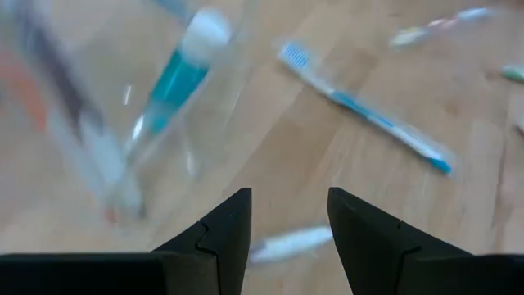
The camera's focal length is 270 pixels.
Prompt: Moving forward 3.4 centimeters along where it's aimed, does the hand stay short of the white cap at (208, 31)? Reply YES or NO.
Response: YES

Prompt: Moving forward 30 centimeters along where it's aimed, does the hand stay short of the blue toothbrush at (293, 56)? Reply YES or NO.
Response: NO

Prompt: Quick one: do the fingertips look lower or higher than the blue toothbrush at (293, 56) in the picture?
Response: lower

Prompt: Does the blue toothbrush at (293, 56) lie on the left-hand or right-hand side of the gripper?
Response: right

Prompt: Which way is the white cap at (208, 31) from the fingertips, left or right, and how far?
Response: left: 4.0 centimeters

